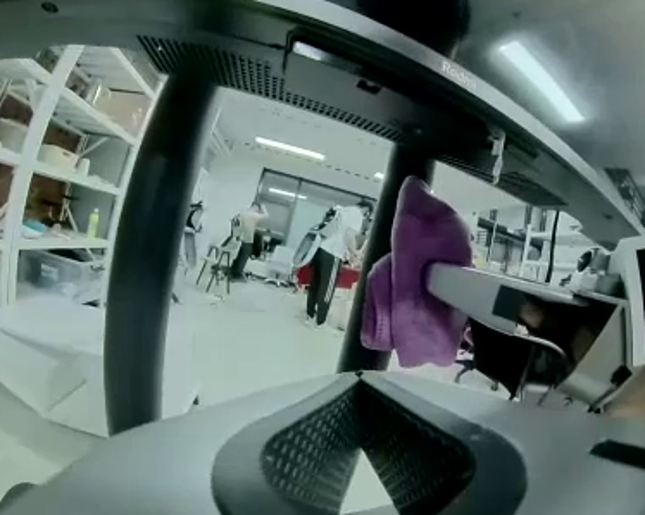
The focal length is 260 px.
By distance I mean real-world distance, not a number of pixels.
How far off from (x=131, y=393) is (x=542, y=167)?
0.354 meters

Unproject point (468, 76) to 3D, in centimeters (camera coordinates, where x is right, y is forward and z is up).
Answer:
(6.8, 9.7, 8.7)

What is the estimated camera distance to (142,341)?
0.181m

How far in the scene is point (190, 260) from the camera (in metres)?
2.919

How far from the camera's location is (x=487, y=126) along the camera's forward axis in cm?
11.3

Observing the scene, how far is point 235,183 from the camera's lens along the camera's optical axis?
5096 millimetres

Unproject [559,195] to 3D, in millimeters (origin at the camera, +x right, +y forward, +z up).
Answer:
(201, 167, 52)

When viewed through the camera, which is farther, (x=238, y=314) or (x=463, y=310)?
(x=238, y=314)

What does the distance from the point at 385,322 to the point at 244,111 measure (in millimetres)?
4628

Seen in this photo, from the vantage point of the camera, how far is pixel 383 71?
9.9 cm

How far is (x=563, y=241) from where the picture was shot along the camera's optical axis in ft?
9.072

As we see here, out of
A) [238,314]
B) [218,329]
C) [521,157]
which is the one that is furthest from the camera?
[238,314]

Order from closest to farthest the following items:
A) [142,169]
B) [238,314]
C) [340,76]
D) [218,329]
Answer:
[340,76], [142,169], [218,329], [238,314]

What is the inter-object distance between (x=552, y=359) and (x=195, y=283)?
4378 millimetres

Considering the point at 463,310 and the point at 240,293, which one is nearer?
the point at 463,310

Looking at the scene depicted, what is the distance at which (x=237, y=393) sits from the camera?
1.427 metres

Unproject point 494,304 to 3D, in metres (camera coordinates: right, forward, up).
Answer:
(0.103, 0.137, -0.029)

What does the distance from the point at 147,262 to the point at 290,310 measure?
365.3cm

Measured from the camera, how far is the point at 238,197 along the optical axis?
511.9cm

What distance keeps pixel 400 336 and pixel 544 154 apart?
0.543ft

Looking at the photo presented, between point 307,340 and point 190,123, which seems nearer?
point 190,123

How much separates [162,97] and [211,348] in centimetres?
208.2

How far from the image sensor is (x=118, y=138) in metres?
1.841
